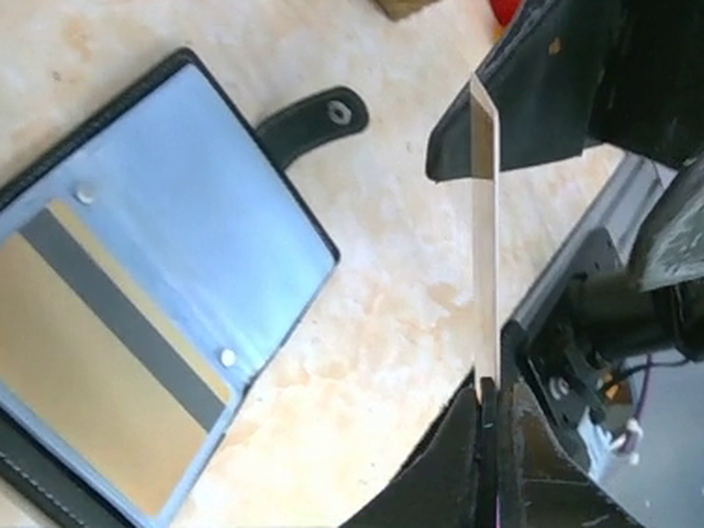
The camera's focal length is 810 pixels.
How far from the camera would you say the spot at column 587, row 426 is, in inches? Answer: 20.0 in
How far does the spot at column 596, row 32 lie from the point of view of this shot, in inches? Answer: 8.3 in
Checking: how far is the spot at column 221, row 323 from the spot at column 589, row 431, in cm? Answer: 30.5 cm
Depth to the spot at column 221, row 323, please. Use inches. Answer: 11.6 in
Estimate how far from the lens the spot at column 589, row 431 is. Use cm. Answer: 50.8 cm
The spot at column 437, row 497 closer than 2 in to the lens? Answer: no
